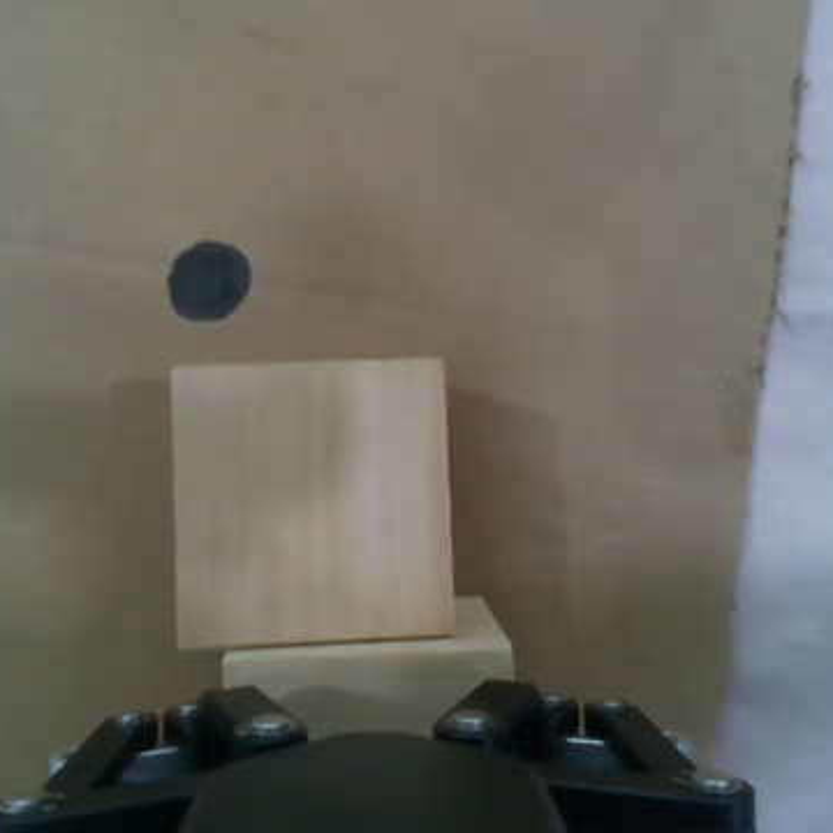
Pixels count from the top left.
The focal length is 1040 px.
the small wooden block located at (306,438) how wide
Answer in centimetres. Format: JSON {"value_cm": 5}
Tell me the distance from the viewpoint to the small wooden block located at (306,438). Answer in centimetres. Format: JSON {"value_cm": 19}
